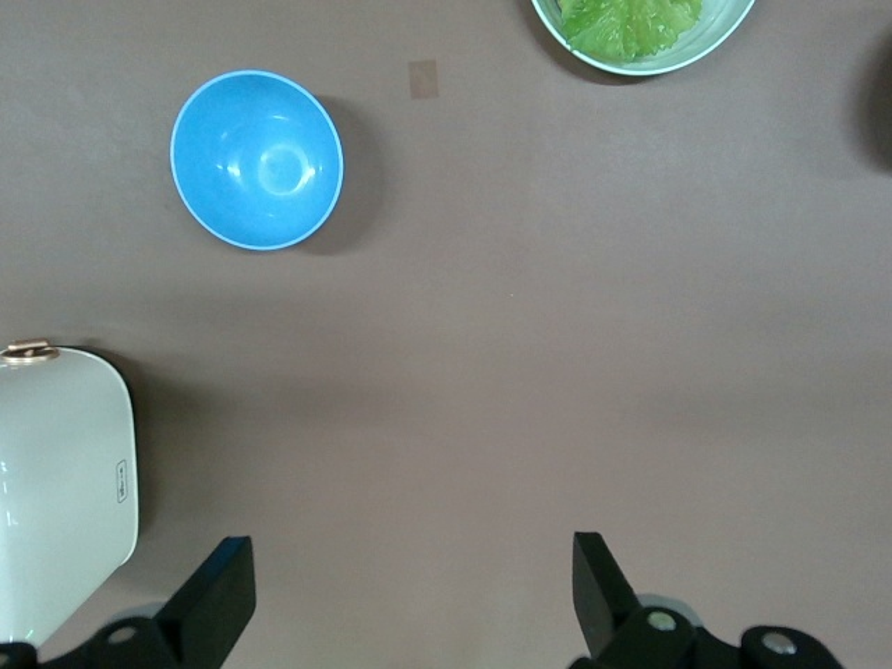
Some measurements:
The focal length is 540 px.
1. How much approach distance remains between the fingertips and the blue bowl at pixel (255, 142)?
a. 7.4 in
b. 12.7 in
b
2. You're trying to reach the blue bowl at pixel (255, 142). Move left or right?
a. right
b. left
b
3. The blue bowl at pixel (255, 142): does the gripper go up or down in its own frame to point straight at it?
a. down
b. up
b
